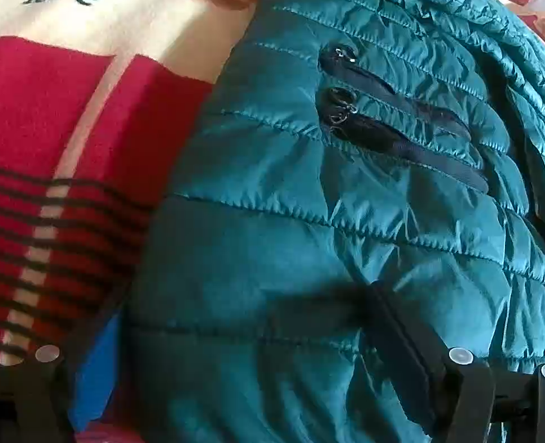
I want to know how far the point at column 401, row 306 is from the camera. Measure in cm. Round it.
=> around 10 centimetres
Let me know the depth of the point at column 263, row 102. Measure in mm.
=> around 135 millimetres
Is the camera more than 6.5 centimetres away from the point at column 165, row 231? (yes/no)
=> yes
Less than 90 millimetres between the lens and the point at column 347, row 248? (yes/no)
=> no
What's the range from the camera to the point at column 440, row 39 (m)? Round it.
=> around 0.24 metres
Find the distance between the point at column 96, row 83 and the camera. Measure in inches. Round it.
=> around 5 inches
